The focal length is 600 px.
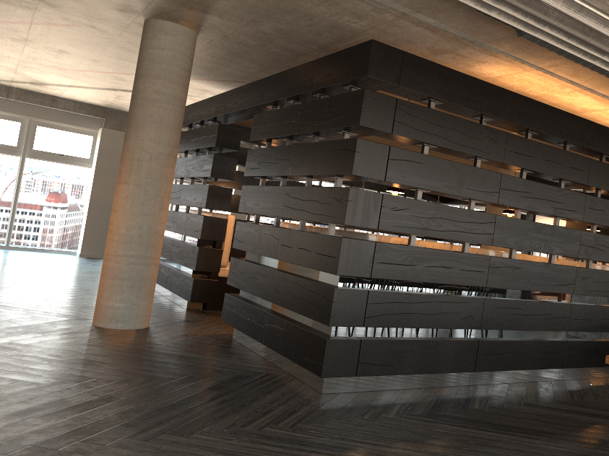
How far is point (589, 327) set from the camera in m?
5.89

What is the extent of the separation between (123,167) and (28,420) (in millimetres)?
3323

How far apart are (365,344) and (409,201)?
3.90 feet

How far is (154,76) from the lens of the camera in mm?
6653

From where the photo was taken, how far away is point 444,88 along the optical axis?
4.95 meters

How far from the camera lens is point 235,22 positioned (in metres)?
6.20

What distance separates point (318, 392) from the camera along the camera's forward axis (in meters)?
4.79

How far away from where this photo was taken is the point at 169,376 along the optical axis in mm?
4987

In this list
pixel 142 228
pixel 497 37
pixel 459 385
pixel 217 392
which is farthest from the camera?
pixel 142 228

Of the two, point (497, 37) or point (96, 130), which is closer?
point (497, 37)

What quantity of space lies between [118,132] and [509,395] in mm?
11100

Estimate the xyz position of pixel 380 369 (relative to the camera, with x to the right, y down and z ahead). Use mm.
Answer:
(605, 1139, 4871)

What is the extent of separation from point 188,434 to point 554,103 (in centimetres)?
527

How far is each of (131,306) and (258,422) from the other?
3.05m

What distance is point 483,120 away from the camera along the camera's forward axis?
5289mm

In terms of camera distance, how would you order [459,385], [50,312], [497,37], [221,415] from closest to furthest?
[221,415]
[497,37]
[459,385]
[50,312]

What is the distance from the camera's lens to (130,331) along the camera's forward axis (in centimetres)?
660

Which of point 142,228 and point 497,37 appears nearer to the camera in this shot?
point 497,37

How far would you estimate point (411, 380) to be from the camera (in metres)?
5.06

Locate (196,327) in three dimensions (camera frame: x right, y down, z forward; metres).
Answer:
(-1.10, 1.07, 7.14)

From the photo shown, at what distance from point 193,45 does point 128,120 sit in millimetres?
1009

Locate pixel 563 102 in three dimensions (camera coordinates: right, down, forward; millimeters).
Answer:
(2955, -1479, 6531)
